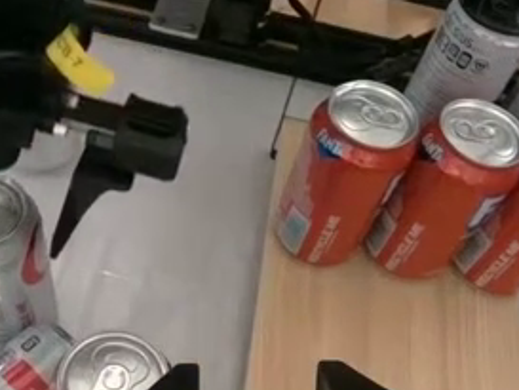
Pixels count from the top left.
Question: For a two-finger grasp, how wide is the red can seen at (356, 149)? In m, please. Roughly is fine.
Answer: About 0.06 m.

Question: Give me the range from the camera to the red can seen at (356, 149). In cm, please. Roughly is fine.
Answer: About 35 cm.

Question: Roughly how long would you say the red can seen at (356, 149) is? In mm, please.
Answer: About 125 mm.

